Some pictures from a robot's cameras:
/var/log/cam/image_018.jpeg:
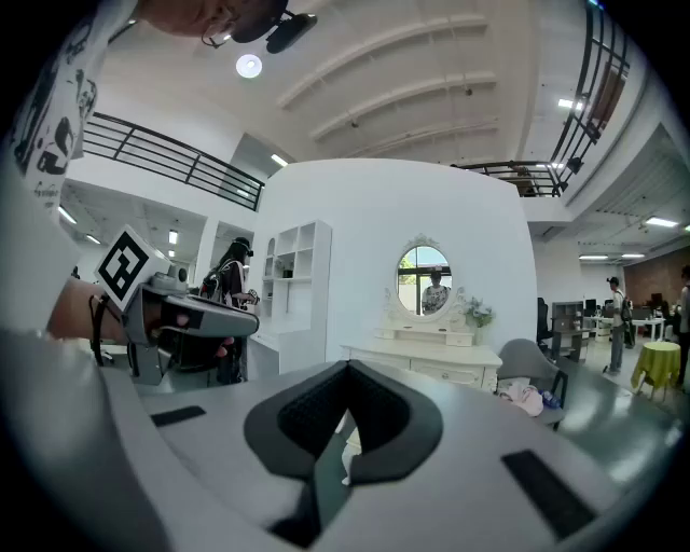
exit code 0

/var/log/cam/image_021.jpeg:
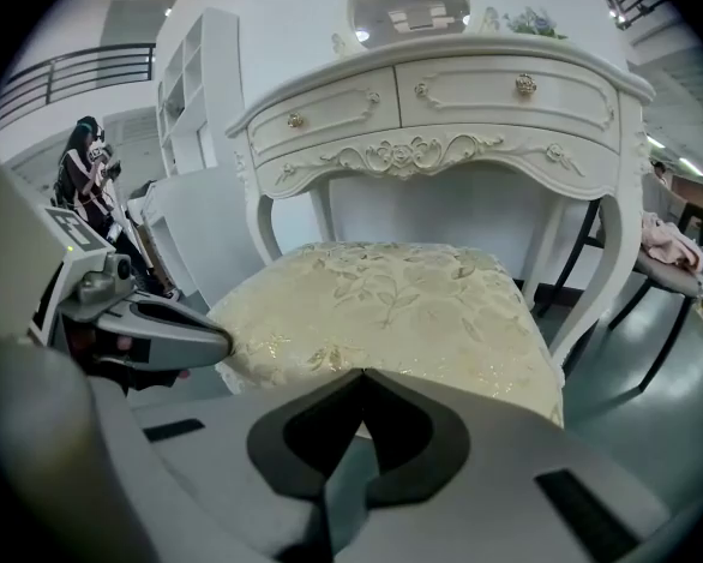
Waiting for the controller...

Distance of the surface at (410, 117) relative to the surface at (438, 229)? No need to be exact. Approximately 0.6 m
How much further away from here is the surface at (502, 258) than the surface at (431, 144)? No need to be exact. Approximately 0.4 m
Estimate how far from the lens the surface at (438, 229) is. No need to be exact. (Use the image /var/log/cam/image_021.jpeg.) Approximately 0.7 m
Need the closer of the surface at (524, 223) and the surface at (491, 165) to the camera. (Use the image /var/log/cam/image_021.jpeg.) The surface at (491, 165)
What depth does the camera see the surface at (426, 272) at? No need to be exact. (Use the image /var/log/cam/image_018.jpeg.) Approximately 1.3 m
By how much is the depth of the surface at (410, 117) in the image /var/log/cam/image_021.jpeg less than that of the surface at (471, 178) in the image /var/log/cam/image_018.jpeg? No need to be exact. 0.9 m
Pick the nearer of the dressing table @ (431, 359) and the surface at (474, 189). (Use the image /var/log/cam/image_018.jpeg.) The dressing table @ (431, 359)
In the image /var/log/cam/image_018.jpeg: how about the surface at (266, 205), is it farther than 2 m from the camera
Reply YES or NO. YES
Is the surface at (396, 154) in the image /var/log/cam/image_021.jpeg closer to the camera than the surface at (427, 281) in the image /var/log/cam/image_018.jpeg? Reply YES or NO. YES
